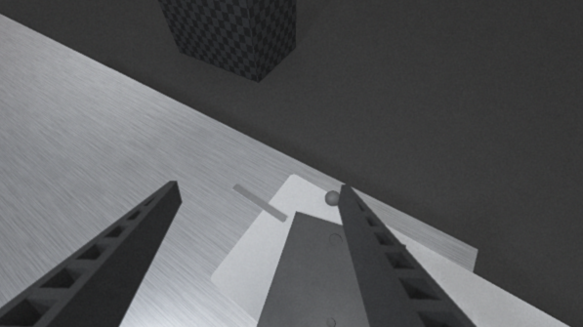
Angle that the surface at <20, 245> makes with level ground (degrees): 0
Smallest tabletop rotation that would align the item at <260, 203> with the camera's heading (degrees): 56
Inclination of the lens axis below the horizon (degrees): 55
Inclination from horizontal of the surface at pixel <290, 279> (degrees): 0
